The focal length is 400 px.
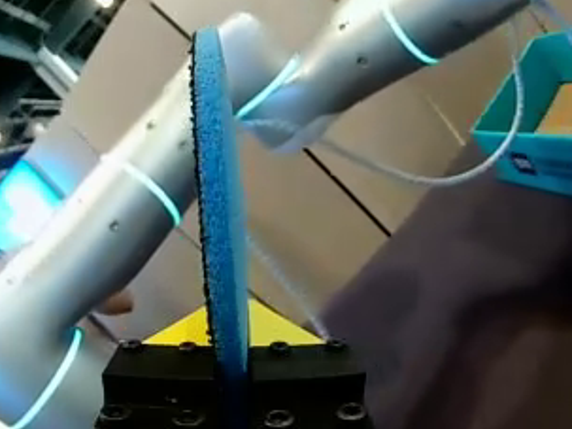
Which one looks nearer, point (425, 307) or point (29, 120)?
point (425, 307)

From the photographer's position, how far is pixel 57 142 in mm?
1733

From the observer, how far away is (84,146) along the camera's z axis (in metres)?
1.780

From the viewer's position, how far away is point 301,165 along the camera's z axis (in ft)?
5.427

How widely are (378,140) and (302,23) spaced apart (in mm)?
634

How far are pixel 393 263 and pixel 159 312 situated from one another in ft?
4.899

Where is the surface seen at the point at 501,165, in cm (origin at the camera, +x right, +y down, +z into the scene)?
(42.6, -8.1, 69.9)

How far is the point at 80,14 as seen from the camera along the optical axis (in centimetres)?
601.5

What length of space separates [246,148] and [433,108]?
1046 millimetres

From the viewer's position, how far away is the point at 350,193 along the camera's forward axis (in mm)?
1718

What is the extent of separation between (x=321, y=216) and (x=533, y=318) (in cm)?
128.6

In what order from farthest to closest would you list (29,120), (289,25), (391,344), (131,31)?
(29,120), (289,25), (131,31), (391,344)

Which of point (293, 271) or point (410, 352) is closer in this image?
point (410, 352)

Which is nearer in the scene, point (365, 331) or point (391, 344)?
point (391, 344)

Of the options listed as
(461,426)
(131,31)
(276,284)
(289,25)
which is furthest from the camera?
(276,284)

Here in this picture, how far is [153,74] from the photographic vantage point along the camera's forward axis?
5.015 feet

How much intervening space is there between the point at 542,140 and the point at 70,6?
7.915 meters

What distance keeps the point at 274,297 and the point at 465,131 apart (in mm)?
1337

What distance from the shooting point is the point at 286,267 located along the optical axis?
73.65 inches

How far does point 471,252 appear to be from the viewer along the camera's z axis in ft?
2.314

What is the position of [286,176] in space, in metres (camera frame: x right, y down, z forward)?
(0.001, -0.158, 1.674)

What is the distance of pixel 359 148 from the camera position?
1.724 m

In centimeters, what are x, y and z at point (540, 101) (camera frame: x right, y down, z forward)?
(57.7, -22.3, 73.0)
